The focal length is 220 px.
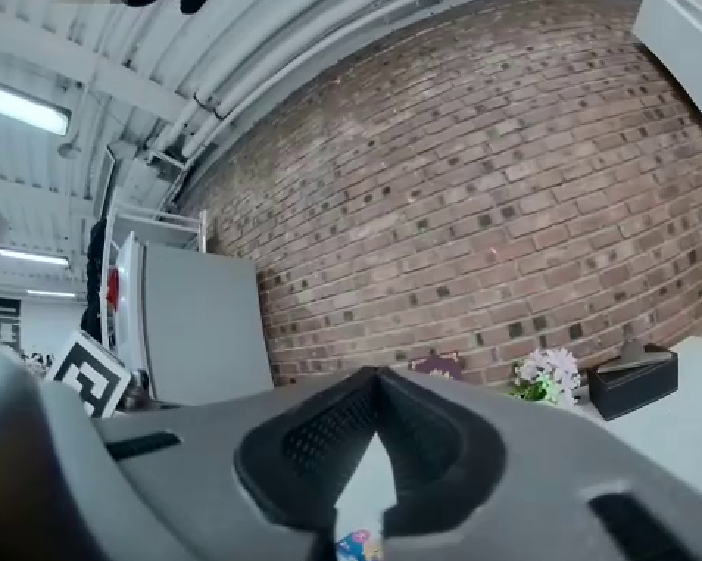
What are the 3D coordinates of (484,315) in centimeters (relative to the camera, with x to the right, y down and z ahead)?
(39.6, 11.4, 59.1)

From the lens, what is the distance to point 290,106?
3.597 ft

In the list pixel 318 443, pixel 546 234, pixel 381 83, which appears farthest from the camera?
pixel 381 83

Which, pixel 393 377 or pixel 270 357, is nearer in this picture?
pixel 393 377

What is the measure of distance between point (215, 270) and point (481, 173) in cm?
105.2

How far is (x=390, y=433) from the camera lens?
0.09 meters

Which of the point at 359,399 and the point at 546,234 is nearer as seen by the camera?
the point at 359,399

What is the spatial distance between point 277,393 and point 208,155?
7.489 feet

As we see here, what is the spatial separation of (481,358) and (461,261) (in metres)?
0.31

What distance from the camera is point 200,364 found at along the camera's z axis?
70.5cm

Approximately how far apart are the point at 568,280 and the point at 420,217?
1.661 feet

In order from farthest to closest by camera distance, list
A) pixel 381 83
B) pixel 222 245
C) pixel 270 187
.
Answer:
pixel 222 245 → pixel 270 187 → pixel 381 83

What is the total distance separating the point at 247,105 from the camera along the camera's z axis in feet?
3.49

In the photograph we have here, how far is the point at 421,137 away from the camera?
0.69 metres

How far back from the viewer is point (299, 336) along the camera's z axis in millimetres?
958

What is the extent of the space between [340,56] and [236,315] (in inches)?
59.16

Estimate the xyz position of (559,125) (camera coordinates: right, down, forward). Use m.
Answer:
(0.685, -0.499, 0.433)

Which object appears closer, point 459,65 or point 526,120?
point 526,120

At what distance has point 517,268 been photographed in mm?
542

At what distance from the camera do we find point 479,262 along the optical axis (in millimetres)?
601

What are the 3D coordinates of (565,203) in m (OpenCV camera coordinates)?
(0.636, -0.214, 0.456)

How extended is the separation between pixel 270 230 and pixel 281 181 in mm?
260

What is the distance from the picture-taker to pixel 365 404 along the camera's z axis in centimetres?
9.7
